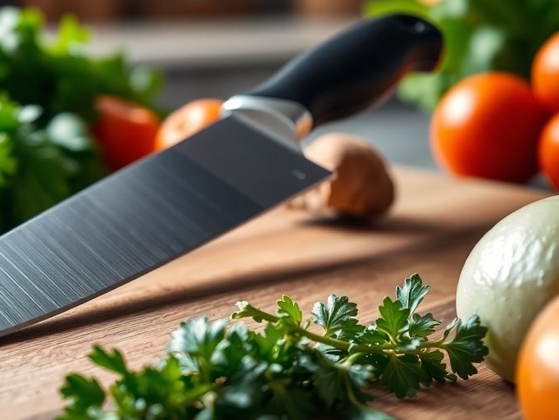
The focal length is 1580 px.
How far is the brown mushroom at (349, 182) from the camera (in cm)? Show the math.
Edge pixels: (286, 203), (394, 202)
True size ≈ 4.5 cm
Apparent size = sqrt((394 - 286)^2 + (203 - 202)^2) = 108 px
Distance = focal length * true size / apparent size = 1580 * 4.5 / 108 = 65.8 cm
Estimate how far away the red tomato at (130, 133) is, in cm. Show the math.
Edge pixels: (113, 96), (113, 171)
True size ≈ 3.6 cm
Apparent size = 171 - 96 = 75 px
Distance = focal length * true size / apparent size = 1580 * 3.6 / 75 = 75.8 cm
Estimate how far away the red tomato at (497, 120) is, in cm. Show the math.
Edge pixels: (430, 117), (549, 117)
True size ≈ 5.6 cm
Apparent size = 549 - 430 = 119 px
Distance = focal length * true size / apparent size = 1580 * 5.6 / 119 = 74.4 cm
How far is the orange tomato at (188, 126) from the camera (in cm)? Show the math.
Edge pixels: (154, 141), (223, 101)
True size ≈ 3.7 cm
Apparent size = sqrt((223 - 154)^2 + (141 - 101)^2) = 80 px
Distance = focal length * true size / apparent size = 1580 * 3.7 / 80 = 73.1 cm
